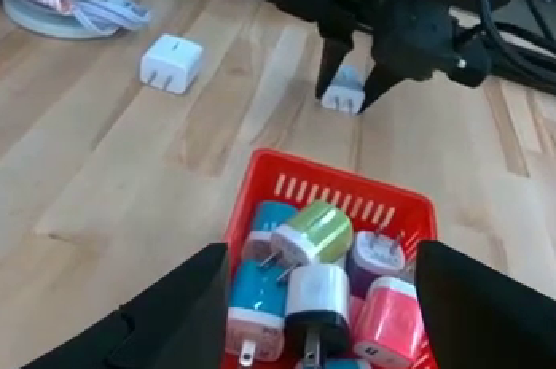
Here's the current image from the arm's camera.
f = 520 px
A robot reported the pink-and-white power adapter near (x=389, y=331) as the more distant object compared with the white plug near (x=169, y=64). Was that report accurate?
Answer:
No
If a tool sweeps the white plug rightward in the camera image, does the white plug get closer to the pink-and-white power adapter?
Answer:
Yes
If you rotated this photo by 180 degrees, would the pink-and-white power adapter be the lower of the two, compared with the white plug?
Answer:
No
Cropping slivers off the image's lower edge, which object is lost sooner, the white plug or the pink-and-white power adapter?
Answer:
The pink-and-white power adapter
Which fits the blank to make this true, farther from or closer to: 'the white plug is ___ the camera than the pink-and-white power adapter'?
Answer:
Farther from
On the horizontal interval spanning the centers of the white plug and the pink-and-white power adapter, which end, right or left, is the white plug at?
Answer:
Left
